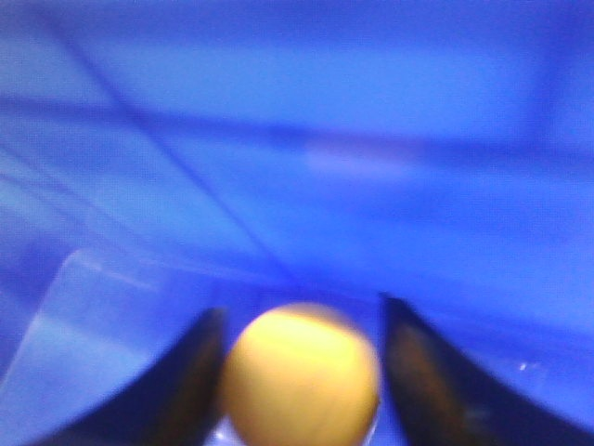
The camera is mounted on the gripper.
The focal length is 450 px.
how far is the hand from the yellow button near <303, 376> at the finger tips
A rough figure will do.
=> 2 centimetres.
